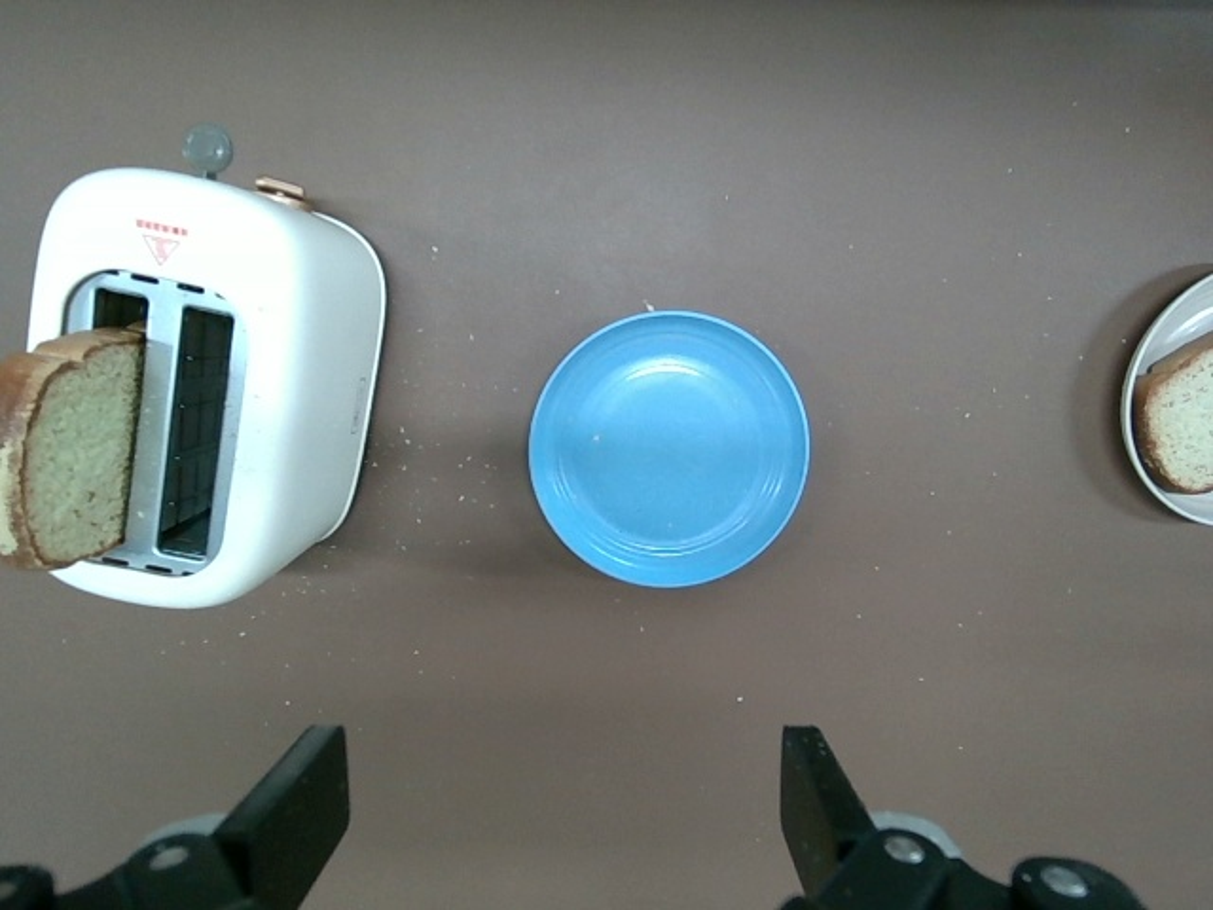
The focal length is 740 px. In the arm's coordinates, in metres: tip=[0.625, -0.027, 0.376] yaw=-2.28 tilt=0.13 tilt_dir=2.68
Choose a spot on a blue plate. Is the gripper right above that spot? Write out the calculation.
Blue plate: pixel (671, 425)
Where the gripper would land: (582, 440)
Error right in the image ≈ 0.065 m
Error up in the image ≈ 0.008 m
Image right, in the arm's axes = (cos(yaw), sin(yaw)) = (cos(-2.28), sin(-2.28)) = (-0.651, -0.759)
Image up, in the arm's axes = (-sin(yaw), cos(yaw)) = (0.759, -0.651)
Move = error right * image right + error up * image up = 0.065 * (-0.651, -0.759) + 0.008 * (0.759, -0.651) = (-0.036, -0.055) m
Target = tip + move = (0.625, -0.027) + (-0.036, -0.055) = (0.589, -0.082) m
Length of the move = sqrt((-0.036)^2 + (-0.055)^2) = 0.066 m
Lined up (within 0.02 m)? 0.066 >= 0.02, so no
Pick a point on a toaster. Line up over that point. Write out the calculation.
Toaster: pixel (258, 294)
Where the gripper would land: (582, 440)
Error right in the image ≈ -0.152 m
Error up in the image ≈ 0.104 m
Image right, in the arm's axes = (cos(yaw), sin(yaw)) = (cos(-2.28), sin(-2.28)) = (-0.651, -0.759)
Image up, in the arm's axes = (-sin(yaw), cos(yaw)) = (0.759, -0.651)
Move = error right * image right + error up * image up = -0.152 * (-0.651, -0.759) + 0.104 * (0.759, -0.651) = (0.178, 0.048) m
Target = tip + move = (0.625, -0.027) + (0.178, 0.048) = (0.803, 0.021) m
Length of the move = sqrt(0.178^2 + 0.048^2) = 0.184 m
Lined up before the move (within 0.02 m)? 0.184 >= 0.02, so no
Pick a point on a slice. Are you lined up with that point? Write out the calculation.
Slice: pixel (69, 393)
Where the gripper would land: (582, 440)
Error right in the image ≈ -0.217 m
Error up in the image ≈ 0.063 m
Image right, in the arm's axes = (cos(yaw), sin(yaw)) = (cos(-2.28), sin(-2.28)) = (-0.651, -0.759)
Image up, in the arm's axes = (-sin(yaw), cos(yaw)) = (0.759, -0.651)
Move = error right * image right + error up * image up = -0.217 * (-0.651, -0.759) + 0.063 * (0.759, -0.651) = (0.189, 0.124) m
Target = tip + move = (0.625, -0.027) + (0.189, 0.124) = (0.814, 0.097) m
Length of the move = sqrt(0.189^2 + 0.124^2) = 0.226 m
Lined up (within 0.02 m)? 0.226 >= 0.02, so no
